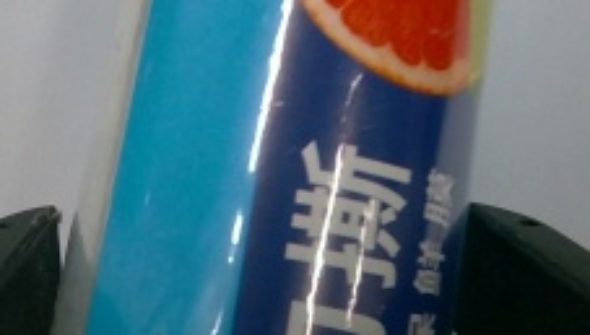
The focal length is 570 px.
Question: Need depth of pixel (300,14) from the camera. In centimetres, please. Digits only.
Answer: 6.9

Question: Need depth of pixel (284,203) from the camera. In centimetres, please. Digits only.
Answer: 6.5

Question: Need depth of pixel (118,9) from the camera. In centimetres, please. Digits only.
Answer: 13.2

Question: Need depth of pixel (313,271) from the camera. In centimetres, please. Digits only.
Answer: 6.5

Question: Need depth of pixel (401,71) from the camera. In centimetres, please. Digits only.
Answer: 7.1

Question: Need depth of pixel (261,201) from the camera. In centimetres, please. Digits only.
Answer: 6.5

